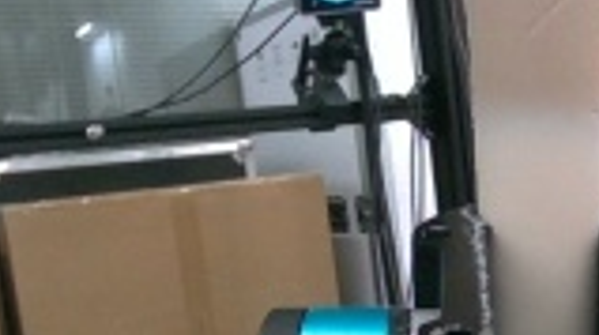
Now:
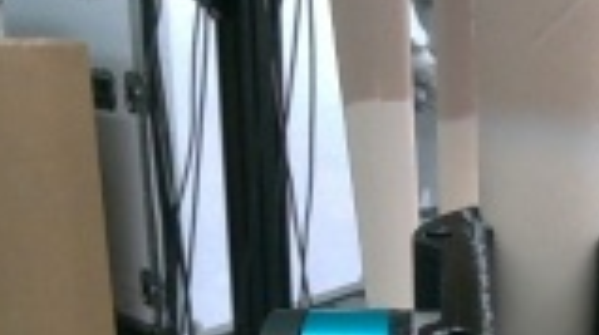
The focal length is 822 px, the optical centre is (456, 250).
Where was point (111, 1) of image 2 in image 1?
[340, 135]
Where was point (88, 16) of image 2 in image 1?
[322, 151]
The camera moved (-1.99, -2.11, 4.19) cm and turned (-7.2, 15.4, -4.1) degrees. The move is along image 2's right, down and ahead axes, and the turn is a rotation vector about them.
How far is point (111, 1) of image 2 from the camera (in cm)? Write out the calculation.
Same point in image 1: (340, 135)
Lens distortion: small
With the camera's turn undone = (340, 135) rotated by (7.2, -15.4, 4.1) degrees = (107, -4)
Disparity in y = -4 - 1 = -5 px, too small to triangulate
Depth by eye ≈ 207.4 cm
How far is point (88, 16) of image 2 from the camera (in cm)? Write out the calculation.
Same point in image 1: (322, 151)
Lens distortion: small
With the camera's turn undone = (322, 151) rotated by (7.2, -15.4, 4.1) degrees = (84, 11)
Disparity in y = 11 - 16 = -5 px, too small to triangulate
Depth by eye ≈ 209.7 cm
